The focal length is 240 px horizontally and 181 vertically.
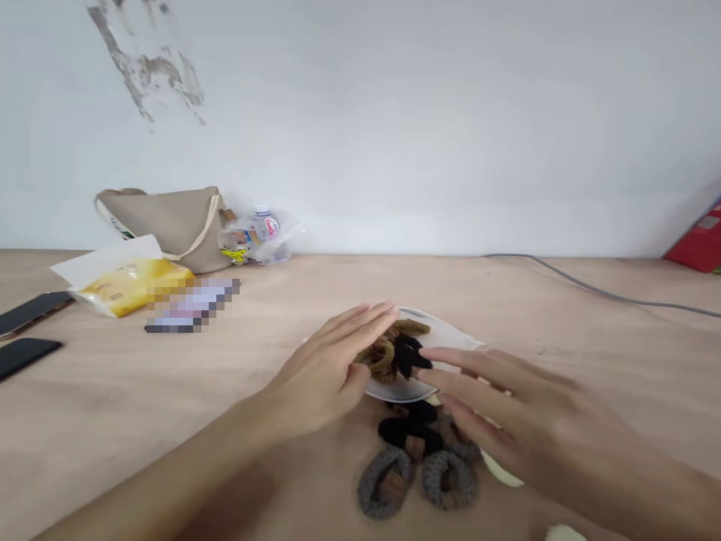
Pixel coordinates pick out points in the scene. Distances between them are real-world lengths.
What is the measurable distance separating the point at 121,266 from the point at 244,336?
306 millimetres

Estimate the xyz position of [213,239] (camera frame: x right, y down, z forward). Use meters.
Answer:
(-0.313, -0.087, 0.487)

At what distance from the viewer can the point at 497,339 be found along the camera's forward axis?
327 mm

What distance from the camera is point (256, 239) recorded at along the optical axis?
53.2 cm

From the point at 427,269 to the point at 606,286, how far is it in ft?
1.115

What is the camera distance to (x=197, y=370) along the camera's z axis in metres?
0.283

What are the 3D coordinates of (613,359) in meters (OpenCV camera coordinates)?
(0.294, 0.138, 0.292)

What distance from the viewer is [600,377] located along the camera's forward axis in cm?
26.5

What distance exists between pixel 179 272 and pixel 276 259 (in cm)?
19.4

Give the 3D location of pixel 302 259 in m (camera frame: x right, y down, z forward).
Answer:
(-0.147, -0.036, 0.587)

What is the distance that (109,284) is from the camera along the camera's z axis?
14.77 inches

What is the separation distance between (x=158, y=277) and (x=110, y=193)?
0.261m

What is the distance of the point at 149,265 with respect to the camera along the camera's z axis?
0.426 m

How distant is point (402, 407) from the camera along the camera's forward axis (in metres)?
0.226

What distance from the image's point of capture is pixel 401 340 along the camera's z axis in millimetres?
229

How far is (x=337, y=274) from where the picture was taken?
0.482m
